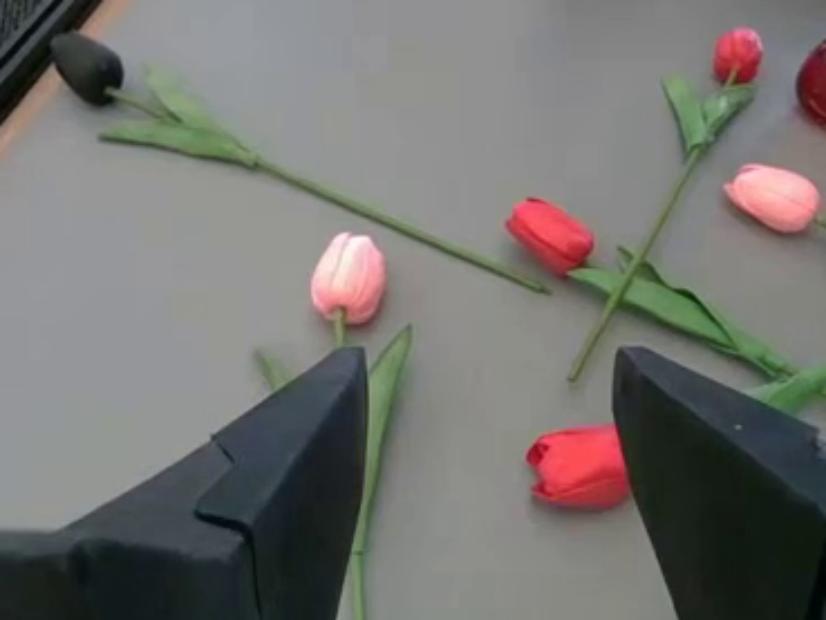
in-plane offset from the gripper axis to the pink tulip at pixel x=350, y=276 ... left by 0.048 m, down by 0.065 m
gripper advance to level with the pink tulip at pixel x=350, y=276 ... 0.221 m
